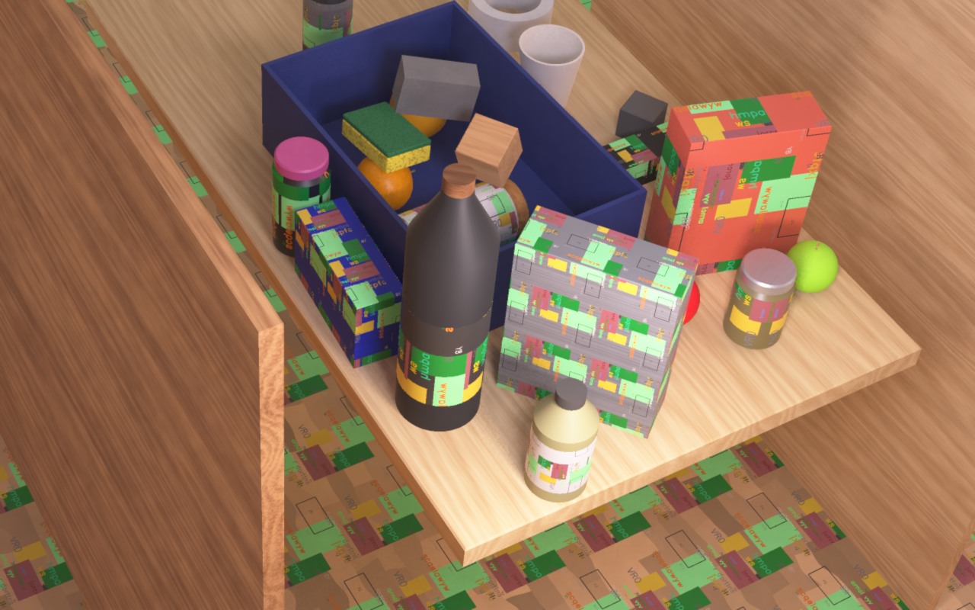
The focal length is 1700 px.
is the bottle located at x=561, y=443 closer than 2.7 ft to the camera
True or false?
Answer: false
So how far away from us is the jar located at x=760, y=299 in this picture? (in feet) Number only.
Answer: 5.8
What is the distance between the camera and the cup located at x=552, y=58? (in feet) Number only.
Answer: 6.9
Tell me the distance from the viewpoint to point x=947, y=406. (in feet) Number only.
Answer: 7.4
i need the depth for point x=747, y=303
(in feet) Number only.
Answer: 5.9
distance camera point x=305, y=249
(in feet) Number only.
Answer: 5.9
